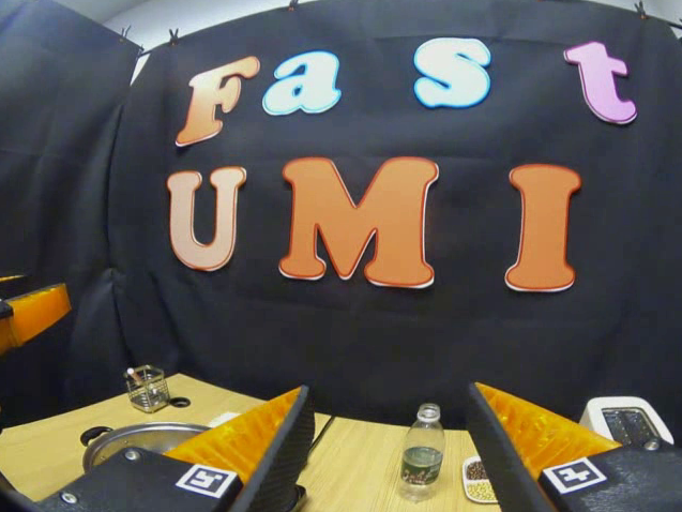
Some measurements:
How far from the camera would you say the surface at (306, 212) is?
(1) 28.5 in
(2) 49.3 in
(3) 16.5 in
(1)
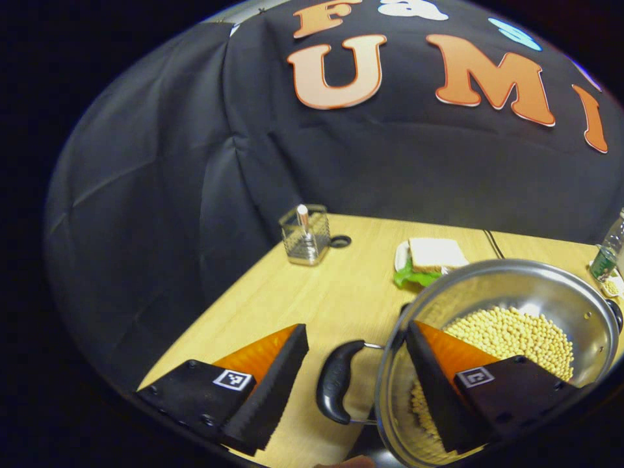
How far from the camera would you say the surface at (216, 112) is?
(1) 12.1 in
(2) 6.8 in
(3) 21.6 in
(3)
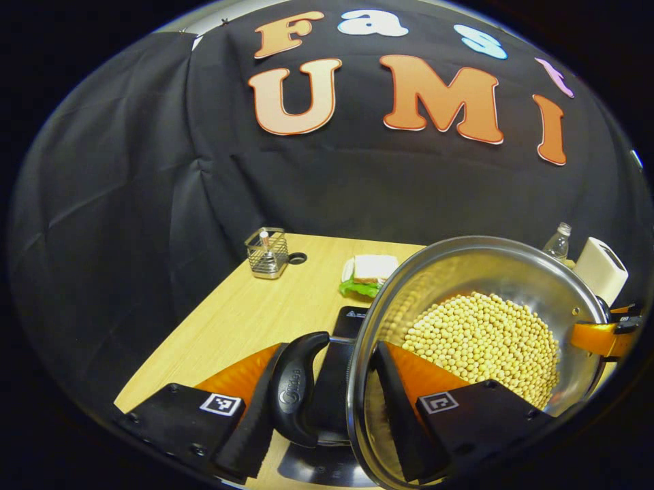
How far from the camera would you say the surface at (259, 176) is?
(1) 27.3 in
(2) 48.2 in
(1)
